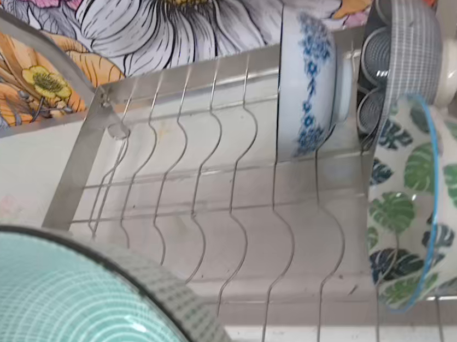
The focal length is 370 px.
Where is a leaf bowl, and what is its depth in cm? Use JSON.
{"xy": [419, 217], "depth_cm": 26.7}
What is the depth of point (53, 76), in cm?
53.5
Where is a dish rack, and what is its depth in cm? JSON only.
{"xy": [182, 190], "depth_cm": 35.0}
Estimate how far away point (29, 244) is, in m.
0.091
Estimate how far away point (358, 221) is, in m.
0.317
